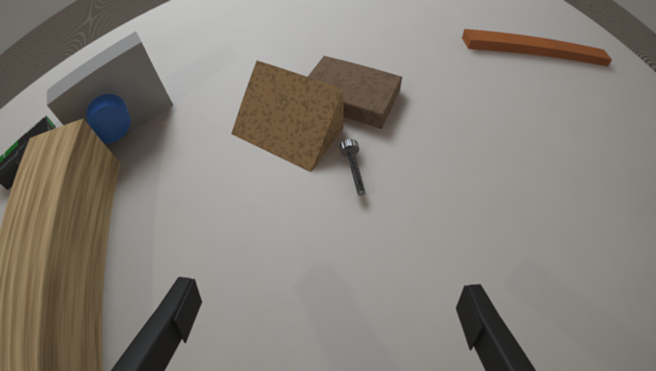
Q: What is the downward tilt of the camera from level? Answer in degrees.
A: 59
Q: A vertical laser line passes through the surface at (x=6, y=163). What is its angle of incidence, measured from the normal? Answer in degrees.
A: 1
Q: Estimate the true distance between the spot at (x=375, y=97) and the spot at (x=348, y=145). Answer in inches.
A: 1.7
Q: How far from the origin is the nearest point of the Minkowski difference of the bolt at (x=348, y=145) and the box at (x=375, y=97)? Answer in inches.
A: 0.8
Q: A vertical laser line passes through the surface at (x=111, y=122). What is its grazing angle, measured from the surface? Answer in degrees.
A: 0
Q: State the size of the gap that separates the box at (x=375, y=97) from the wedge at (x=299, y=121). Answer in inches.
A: 0.2
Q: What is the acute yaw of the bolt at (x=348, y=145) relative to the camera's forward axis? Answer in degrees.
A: 7
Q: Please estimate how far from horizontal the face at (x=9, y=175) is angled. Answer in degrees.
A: 89
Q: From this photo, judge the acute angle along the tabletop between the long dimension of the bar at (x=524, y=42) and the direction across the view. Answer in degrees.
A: 2
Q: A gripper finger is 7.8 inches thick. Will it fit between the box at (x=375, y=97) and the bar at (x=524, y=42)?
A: No
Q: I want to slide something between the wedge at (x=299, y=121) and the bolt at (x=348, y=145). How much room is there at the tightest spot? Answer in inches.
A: 0.3
